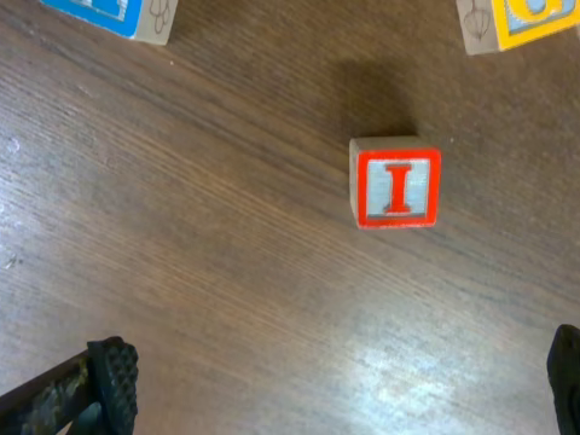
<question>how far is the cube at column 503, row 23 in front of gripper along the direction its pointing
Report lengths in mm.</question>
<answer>Approx. 70 mm.</answer>
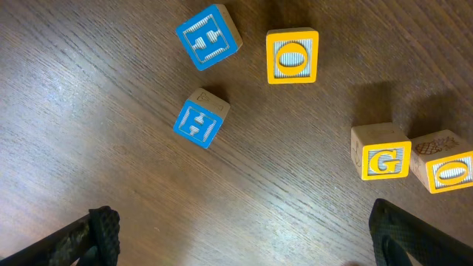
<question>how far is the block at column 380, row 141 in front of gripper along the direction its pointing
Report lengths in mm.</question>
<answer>Approx. 75 mm.</answer>
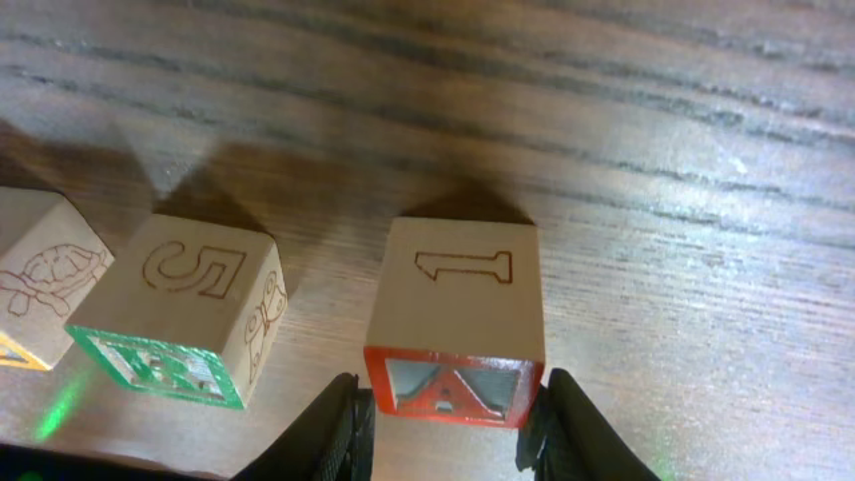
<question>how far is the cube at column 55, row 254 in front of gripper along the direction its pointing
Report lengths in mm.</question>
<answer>Approx. 15 mm.</answer>
